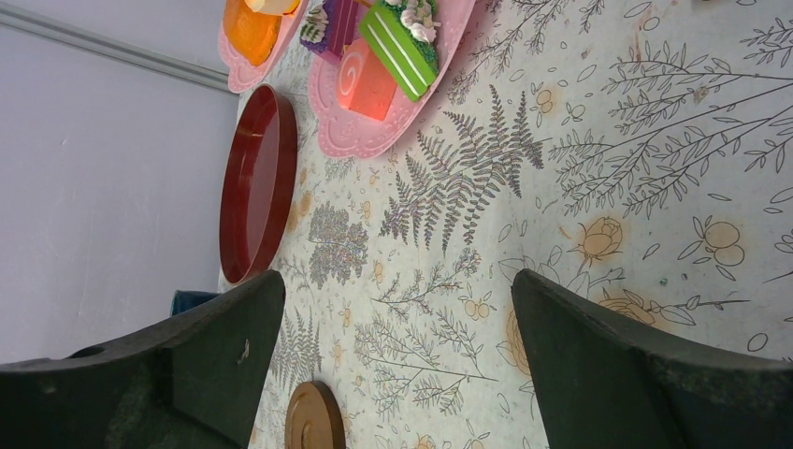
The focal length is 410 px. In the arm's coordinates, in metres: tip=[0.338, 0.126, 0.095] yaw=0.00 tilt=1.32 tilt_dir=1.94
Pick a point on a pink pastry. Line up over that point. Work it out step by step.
Pink pastry: pixel (365, 84)
Going straight down, the gripper lands at: (548, 292)
Error right in the image: about -0.122 m
Error up in the image: about 0.171 m
Image right, in the arm's axes = (cos(yaw), sin(yaw)) = (cos(0.00), sin(0.00)) = (1.000, 0.000)
Image up, in the arm's axes = (-sin(yaw), cos(yaw)) = (0.000, 1.000)
Move = error right * image right + error up * image up = -0.122 * (1.000, 0.000) + 0.171 * (0.000, 1.000) = (-0.122, 0.171) m
Target = tip + move = (0.338, 0.126) + (-0.122, 0.171) = (0.216, 0.297) m
Distance to move = sqrt((-0.122)^2 + 0.171^2) = 0.210 m
Lined up already (within 0.02 m)? 0.210 >= 0.02, so no
